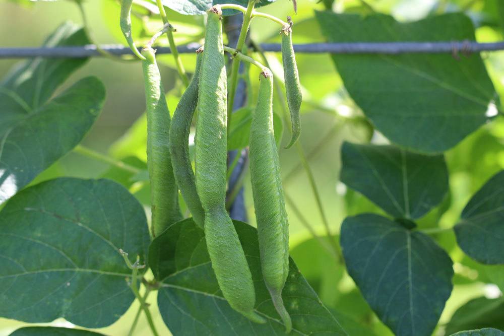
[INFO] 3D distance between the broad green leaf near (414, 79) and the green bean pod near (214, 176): 19.9 centimetres
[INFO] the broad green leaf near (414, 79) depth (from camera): 52.2 centimetres
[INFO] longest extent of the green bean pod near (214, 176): 13.4 centimetres
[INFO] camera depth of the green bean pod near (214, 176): 37.2 centimetres
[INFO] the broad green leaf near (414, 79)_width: 8.8 centimetres
